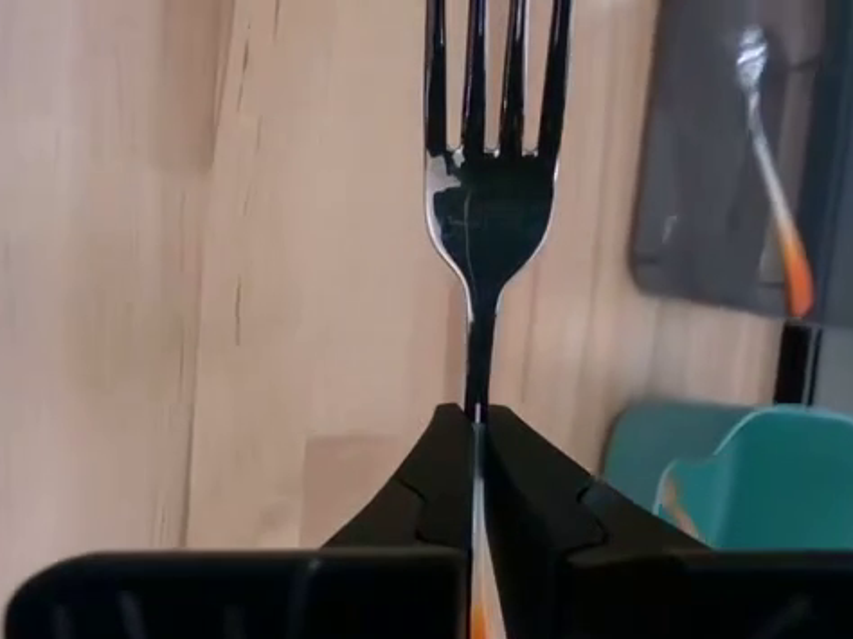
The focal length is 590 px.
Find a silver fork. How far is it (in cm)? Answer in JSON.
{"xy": [490, 188], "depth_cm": 9.2}
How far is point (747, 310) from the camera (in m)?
0.286
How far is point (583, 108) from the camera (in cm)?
30.4
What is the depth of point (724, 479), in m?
0.385
